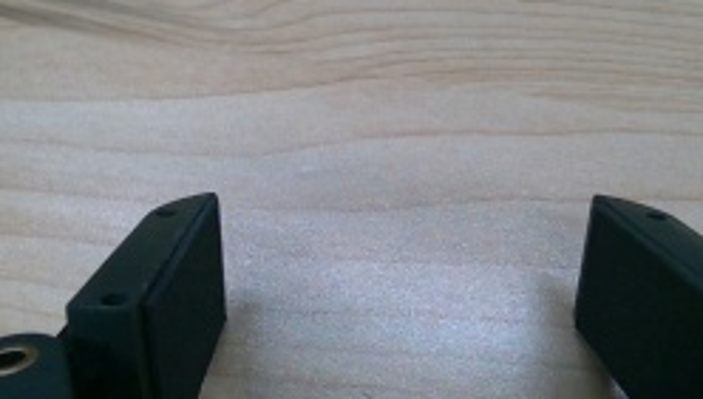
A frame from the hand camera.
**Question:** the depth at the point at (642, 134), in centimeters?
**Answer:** About 12.7 cm.

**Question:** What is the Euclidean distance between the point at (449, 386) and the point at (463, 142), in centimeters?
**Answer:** About 5.0 cm.

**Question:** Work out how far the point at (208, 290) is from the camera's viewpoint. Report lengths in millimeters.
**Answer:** About 86 mm.

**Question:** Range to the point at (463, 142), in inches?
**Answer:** About 5.0 in.

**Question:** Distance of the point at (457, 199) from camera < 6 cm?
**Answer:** No.

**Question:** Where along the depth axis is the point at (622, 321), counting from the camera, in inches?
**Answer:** About 3.2 in.

